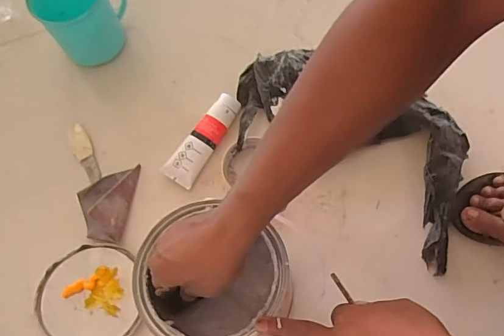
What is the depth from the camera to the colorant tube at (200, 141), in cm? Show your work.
Edges: (229, 94), (173, 182)
True size across the line of sight ≈ 14.9 cm
Size in pixels = √((229 - 173)² + (182 - 94)²) = 104 px
Focal length ≈ 440 px
Depth = focal length · true size / size in pixels = 440 · 14.9 / 104 = 63.0 cm
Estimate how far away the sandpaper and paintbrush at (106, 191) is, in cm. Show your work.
Edges: (79, 124), (95, 243)
True size across the line of sight ≈ 16.9 cm
Size in pixels = √((95 - 79)² + (243 - 124)²) = 120 px
Depth = focal length · true size / size in pixels = 440 · 16.9 / 120 = 62.0 cm
